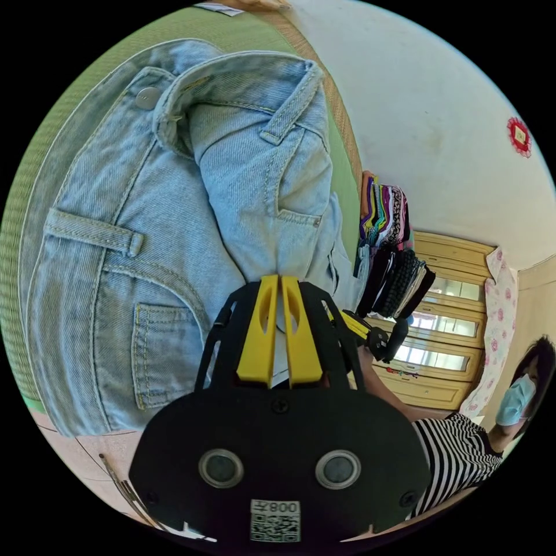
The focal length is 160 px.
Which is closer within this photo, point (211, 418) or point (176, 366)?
point (211, 418)

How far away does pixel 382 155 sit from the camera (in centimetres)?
63.7

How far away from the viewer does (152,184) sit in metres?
0.07

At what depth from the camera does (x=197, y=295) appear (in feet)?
0.38

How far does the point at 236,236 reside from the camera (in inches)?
4.58

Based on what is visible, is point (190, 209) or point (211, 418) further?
point (190, 209)

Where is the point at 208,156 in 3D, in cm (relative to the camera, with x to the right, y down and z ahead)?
(-4.8, -8.4, 8.3)

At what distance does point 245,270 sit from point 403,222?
3.358ft

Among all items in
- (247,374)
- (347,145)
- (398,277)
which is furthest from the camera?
(398,277)

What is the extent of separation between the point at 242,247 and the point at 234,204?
34mm

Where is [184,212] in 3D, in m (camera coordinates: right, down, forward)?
(-0.068, -0.048, 0.096)

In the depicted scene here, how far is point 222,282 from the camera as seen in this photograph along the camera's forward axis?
125 mm

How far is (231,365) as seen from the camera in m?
0.06

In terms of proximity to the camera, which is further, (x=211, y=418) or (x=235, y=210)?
(x=235, y=210)

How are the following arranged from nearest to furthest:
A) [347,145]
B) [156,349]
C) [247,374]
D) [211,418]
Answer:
[211,418] → [247,374] → [156,349] → [347,145]

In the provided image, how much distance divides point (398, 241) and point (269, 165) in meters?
0.99

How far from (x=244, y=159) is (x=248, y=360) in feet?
0.38

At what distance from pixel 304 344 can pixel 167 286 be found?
93 mm

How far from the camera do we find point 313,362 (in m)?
0.07

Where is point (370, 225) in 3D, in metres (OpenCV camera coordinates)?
(0.511, -0.330, 0.834)

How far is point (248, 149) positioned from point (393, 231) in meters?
0.98

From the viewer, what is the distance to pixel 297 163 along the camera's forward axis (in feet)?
0.33

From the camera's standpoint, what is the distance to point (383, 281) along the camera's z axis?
2.743 feet
